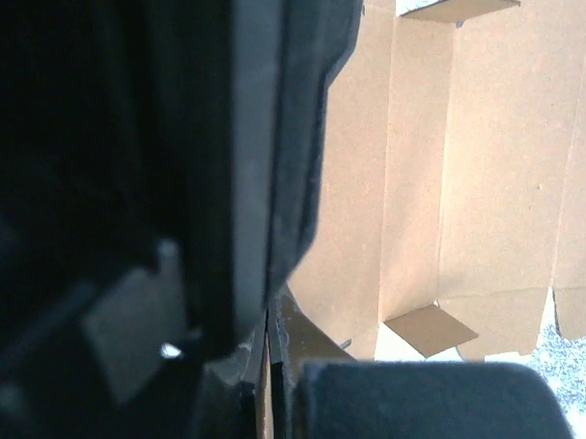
Query: Estimate depth: the sheet at [488, 175].
Result: 291 mm
Query: From the camera, how far is the surface at [464, 206]?
Result: 292 mm
Query: Estimate the true distance between the surface at [464, 206] and the sheet at [488, 175].
Result: 27 mm
Query: How far from the surface at [507, 32] is the surface at [559, 117]?
Result: 69 mm
